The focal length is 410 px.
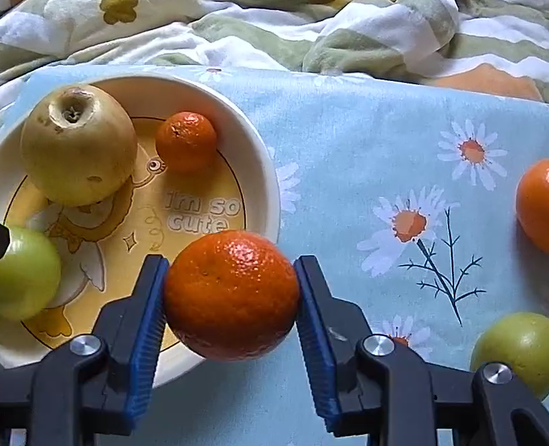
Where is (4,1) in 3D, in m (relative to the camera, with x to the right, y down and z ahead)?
(-0.505, -0.407, 0.561)

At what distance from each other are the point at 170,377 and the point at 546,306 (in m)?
0.22

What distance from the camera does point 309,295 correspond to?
0.10 meters

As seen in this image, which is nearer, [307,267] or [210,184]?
[307,267]

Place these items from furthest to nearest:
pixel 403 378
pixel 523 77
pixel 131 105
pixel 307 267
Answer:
1. pixel 523 77
2. pixel 131 105
3. pixel 307 267
4. pixel 403 378

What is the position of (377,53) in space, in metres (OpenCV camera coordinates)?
(0.129, -0.199, 0.451)

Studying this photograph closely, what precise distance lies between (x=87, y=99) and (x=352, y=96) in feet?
0.58

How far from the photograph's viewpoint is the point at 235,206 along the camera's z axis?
232mm

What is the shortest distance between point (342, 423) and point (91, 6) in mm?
689

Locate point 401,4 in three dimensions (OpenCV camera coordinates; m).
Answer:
(0.173, -0.276, 0.458)

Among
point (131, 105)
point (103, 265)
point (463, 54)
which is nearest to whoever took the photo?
point (103, 265)

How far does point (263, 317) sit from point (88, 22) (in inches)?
25.30

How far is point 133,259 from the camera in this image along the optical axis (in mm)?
223

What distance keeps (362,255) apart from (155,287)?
5.96 inches

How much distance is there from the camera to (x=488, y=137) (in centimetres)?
25.7

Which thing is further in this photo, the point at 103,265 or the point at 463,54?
the point at 463,54

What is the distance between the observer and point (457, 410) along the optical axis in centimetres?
6.9

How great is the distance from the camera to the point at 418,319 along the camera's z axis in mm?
212

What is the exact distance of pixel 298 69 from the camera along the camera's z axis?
1.675 feet

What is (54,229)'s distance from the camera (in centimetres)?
23.0

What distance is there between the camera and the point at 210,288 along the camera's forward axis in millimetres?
97

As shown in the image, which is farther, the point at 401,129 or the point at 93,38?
the point at 93,38

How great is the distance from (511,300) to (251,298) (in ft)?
0.62
